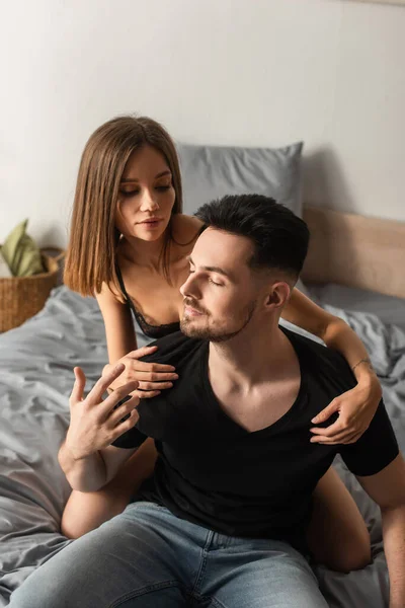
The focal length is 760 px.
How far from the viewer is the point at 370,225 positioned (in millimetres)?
2760

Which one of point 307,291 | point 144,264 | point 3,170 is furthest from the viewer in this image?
point 3,170

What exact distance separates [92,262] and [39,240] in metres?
1.66

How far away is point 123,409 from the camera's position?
1.22 m

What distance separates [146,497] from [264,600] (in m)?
0.32

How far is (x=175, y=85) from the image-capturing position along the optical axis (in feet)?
9.42

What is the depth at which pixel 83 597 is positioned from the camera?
113cm

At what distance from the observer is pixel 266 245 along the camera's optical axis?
1.23 meters

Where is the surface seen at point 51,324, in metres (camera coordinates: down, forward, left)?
(0.07, 2.39, 0.48)

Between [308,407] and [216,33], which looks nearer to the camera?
[308,407]

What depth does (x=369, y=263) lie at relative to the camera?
2.79 meters

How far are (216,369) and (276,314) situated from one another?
0.14 meters

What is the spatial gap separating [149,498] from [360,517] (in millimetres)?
420

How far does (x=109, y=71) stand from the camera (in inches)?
115

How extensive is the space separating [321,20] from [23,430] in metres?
1.75

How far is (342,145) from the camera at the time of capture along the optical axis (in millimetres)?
2762

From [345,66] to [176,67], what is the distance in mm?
629

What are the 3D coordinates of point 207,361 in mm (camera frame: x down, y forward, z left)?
(101, 1345, -8)

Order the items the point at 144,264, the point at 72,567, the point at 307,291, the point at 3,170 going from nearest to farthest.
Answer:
the point at 72,567 → the point at 144,264 → the point at 307,291 → the point at 3,170

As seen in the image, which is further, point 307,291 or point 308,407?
point 307,291

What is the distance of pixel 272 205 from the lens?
1.26m

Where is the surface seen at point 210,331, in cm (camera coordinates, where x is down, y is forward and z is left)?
(4, 122, -1)

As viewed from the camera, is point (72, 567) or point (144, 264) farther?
point (144, 264)
